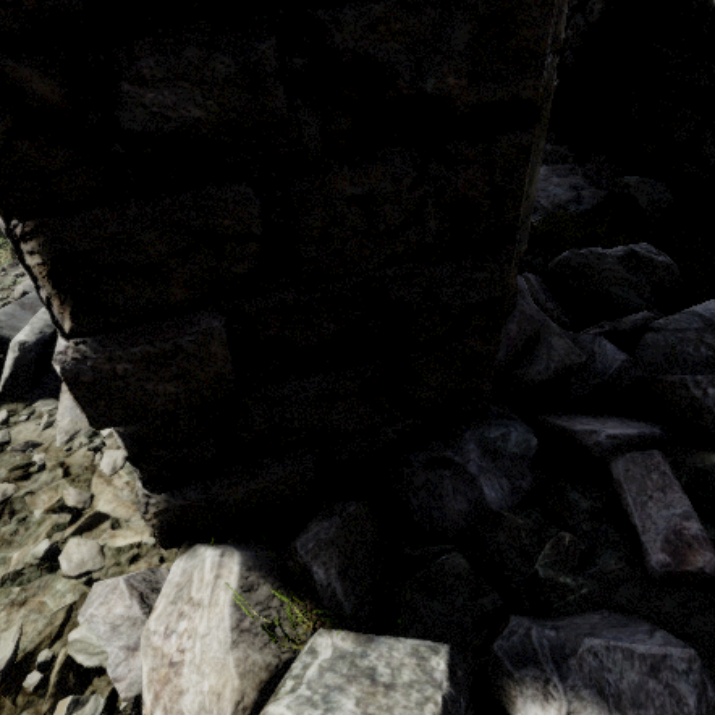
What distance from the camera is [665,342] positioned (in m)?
2.49

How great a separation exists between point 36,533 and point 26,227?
172cm

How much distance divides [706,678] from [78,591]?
2006 millimetres

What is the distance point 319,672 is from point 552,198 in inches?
223

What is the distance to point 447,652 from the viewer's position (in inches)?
51.2

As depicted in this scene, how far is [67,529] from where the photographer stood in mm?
2239

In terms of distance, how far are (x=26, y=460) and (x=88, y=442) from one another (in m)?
0.30

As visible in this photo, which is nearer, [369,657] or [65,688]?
[369,657]

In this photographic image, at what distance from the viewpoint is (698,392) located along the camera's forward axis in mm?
1900

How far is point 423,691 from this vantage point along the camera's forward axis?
119 centimetres

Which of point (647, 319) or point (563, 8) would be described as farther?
point (647, 319)

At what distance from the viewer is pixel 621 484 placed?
1.73m

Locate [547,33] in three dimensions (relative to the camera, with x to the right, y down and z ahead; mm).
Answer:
(418, -726, 1155)

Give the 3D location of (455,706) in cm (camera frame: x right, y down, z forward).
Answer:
(21, 75, 118)

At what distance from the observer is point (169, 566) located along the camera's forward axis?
2.08 metres

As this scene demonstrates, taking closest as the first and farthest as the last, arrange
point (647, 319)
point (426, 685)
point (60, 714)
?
point (426, 685)
point (60, 714)
point (647, 319)

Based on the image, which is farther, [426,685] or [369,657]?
[369,657]

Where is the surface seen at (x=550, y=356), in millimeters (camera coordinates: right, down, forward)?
(821, -12, 2295)

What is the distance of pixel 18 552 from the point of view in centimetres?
214

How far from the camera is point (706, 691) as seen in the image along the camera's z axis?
1.15 metres

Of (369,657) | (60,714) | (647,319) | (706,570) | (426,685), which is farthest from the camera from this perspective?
(647,319)

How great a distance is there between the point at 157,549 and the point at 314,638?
103 cm

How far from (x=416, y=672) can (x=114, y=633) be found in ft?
3.68
